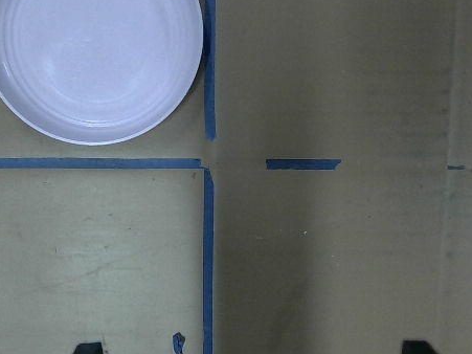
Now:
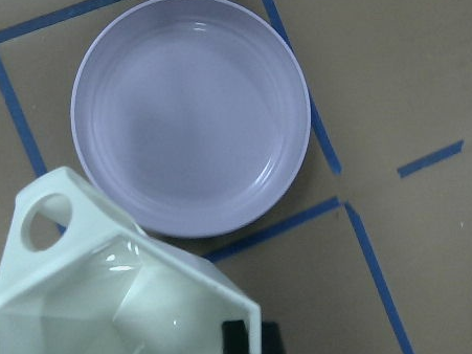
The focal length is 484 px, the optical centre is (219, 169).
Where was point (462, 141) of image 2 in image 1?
[338, 161]
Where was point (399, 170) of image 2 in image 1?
[268, 161]
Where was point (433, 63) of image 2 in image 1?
[344, 79]
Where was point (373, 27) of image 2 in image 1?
[300, 23]
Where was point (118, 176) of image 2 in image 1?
[13, 60]
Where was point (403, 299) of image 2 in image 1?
[223, 271]
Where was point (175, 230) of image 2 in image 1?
[40, 125]
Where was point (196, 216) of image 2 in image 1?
[66, 122]
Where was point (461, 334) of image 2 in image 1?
[261, 323]
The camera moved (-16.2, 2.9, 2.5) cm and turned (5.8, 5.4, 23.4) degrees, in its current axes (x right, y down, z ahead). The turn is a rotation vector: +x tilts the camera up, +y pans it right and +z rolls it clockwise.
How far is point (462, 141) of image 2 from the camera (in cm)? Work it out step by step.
Same point in image 1: (338, 161)
Lens distortion: small
With the camera's turn undone = (338, 161) rotated by (-5.8, -5.4, -23.4) degrees = (289, 172)
Shift in x = 289 − 462 = -173 px
Pixels from centre = 289 − 219 = 70 px
Depth = (focal length × move right − pixels from centre × move ahead) / shift = (484 × (-16.2) − 70 × 2.5) / (-173) = (-7840.8 − 175) / (-173) = -8015.8 / (-173) = 46.3 cm
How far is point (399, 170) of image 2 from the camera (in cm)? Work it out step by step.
Same point in image 1: (268, 161)
Lens distortion: small
With the camera's turn undone = (268, 161) rotated by (-5.8, -5.4, -23.4) degrees = (226, 199)
Shift in x = 226 − 399 = -173 px
Pixels from centre = 226 − 219 = 7 px
Depth = (focal length × move right − pixels from centre × move ahead) / shift = (484 × (-16.2) − 7 × 2.5) / (-173) = (-7840.8 − 17.5) / (-173) = -7858.3 / (-173) = 45.4 cm
